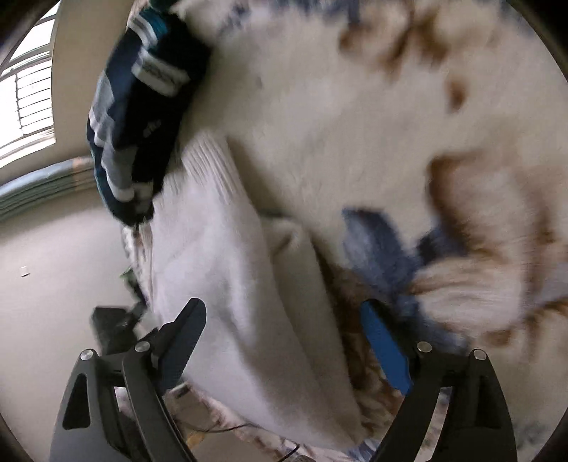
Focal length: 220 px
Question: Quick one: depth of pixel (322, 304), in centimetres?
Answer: 11 centimetres.

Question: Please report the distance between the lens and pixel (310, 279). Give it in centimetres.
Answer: 11 centimetres.

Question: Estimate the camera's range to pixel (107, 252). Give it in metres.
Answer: 1.37 metres.

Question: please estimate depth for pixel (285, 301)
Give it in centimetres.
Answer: 11 centimetres.

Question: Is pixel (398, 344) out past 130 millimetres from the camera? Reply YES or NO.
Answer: NO.

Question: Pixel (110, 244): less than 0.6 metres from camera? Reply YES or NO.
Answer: NO.

